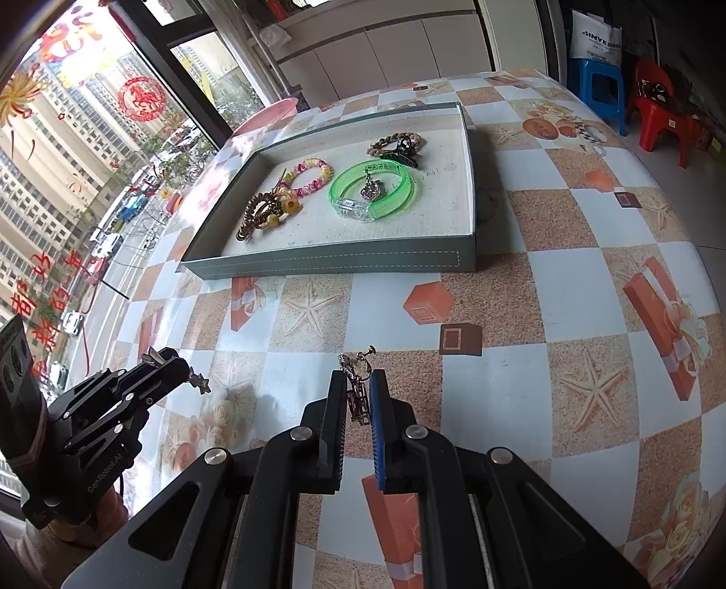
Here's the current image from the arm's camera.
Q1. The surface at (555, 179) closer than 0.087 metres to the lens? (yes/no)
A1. No.

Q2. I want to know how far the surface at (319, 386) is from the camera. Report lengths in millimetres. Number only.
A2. 175

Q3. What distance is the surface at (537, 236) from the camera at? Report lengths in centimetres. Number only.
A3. 16.4

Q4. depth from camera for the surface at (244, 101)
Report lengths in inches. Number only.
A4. 46.4

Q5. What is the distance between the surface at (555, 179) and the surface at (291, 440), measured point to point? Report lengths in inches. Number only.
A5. 10.5

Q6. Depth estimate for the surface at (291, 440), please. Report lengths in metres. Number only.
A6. 0.076

